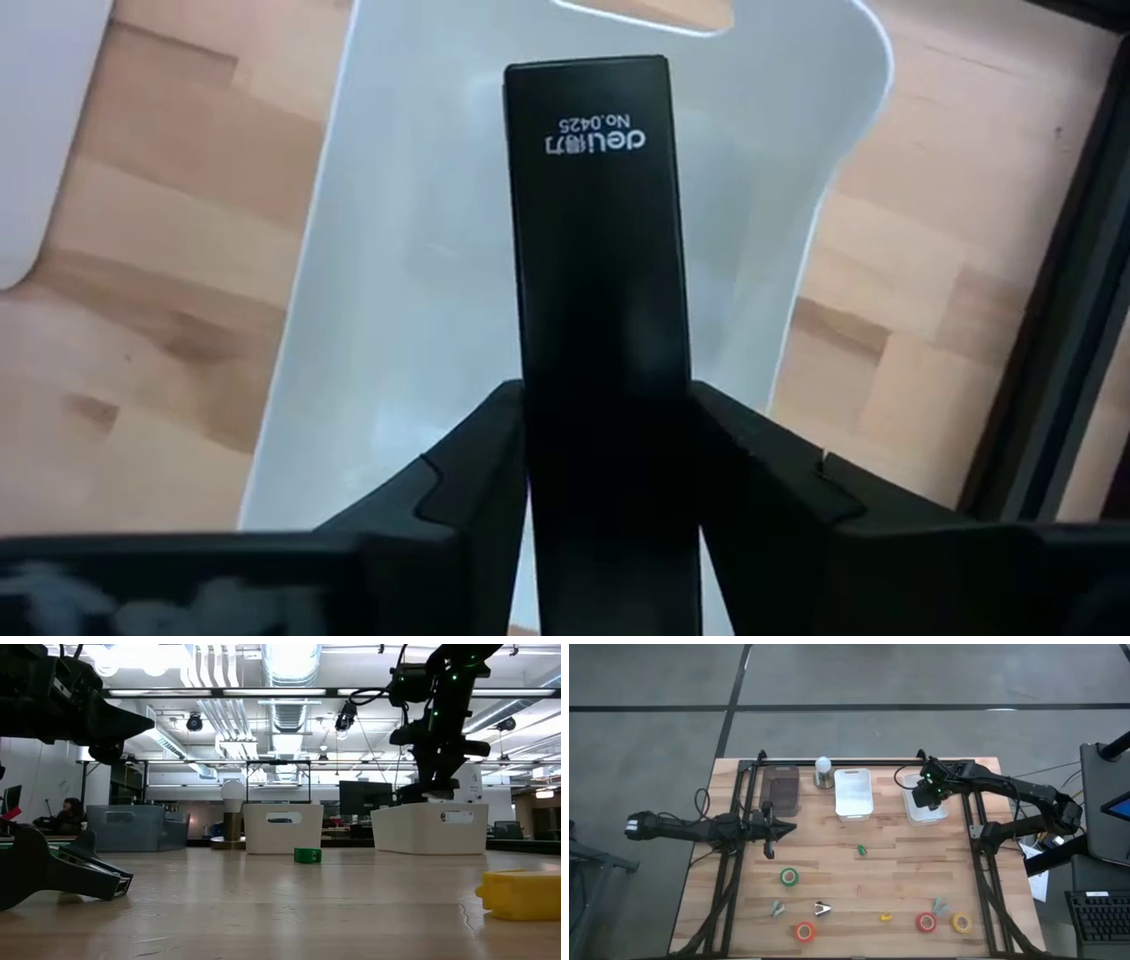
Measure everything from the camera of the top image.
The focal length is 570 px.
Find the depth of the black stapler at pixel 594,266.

9.9 centimeters

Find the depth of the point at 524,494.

9.6 centimeters

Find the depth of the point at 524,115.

9.9 centimeters

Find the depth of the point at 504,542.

8.0 centimeters

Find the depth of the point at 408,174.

22.6 centimeters

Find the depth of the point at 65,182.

22.6 centimeters

